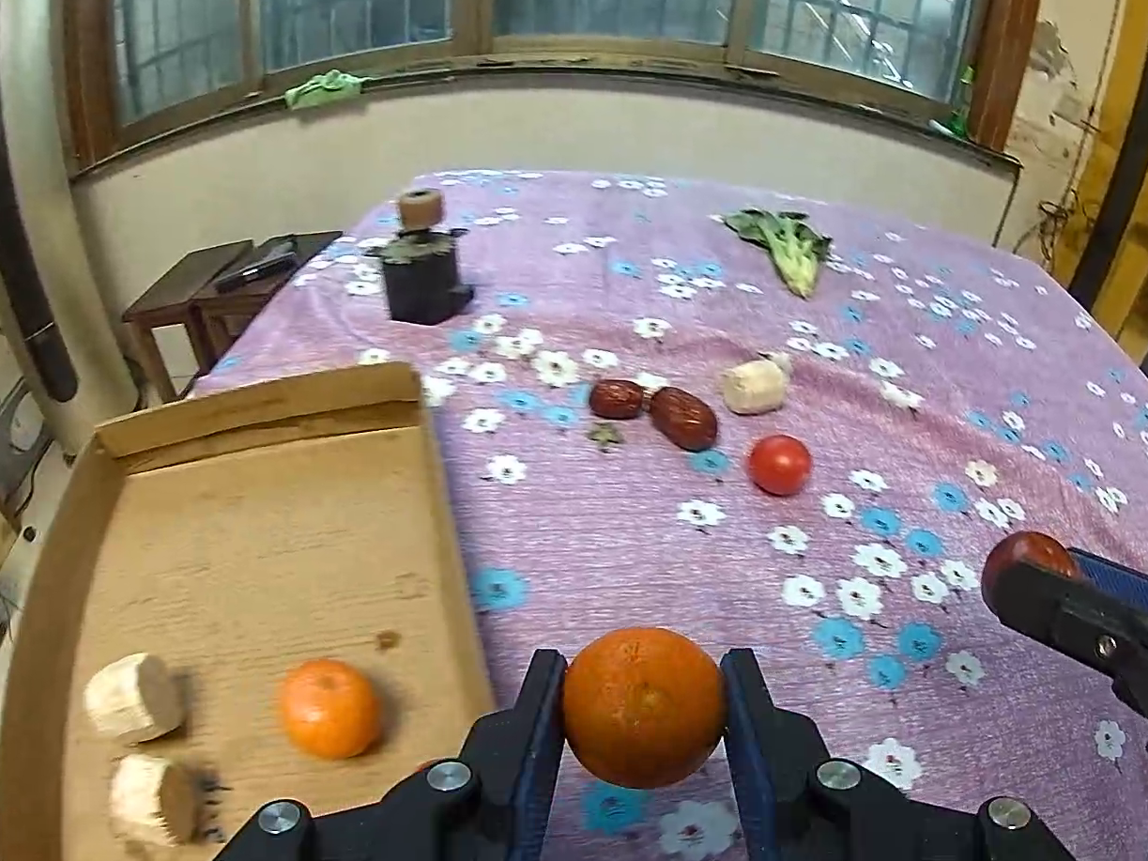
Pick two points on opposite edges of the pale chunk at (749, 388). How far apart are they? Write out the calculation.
Physical size ≈ 4.0 cm
Edges: (723, 396), (788, 379)
Apparent size = √((788 − 723)² + (396 − 379)²) = 67 px
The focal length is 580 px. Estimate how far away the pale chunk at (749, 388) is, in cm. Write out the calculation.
Distance from the camera = focal length × physical size / apparent size = 580 × 4.0 / 67 = 34.6 cm
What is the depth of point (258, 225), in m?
1.18
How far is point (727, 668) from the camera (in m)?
0.12
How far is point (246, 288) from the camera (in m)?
1.00
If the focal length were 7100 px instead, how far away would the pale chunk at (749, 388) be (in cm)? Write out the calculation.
Distance from the camera = focal length × physical size / apparent size = 7100 × 4.0 / 67 = 423.9 cm
